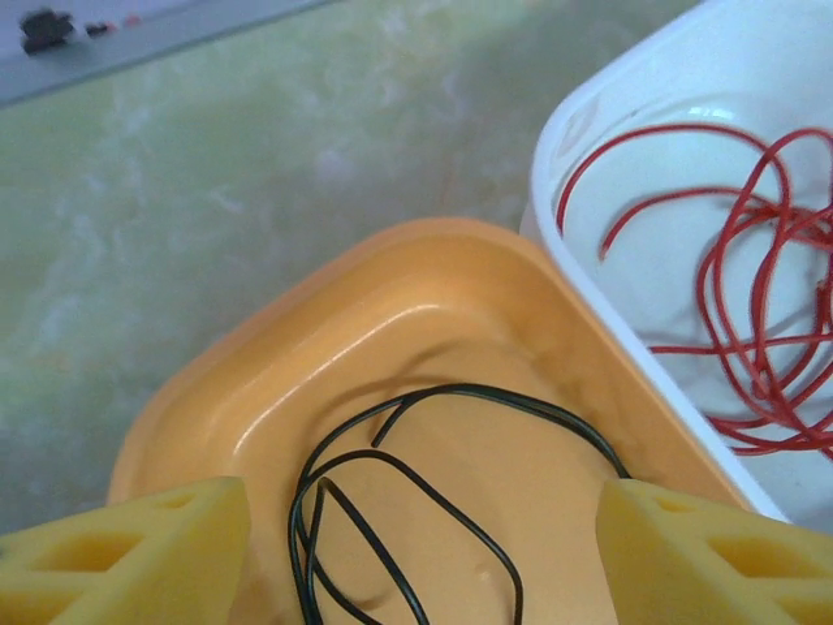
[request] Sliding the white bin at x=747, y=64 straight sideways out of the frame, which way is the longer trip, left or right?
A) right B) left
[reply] B
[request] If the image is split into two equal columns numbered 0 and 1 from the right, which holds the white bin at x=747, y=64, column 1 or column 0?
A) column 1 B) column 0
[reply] B
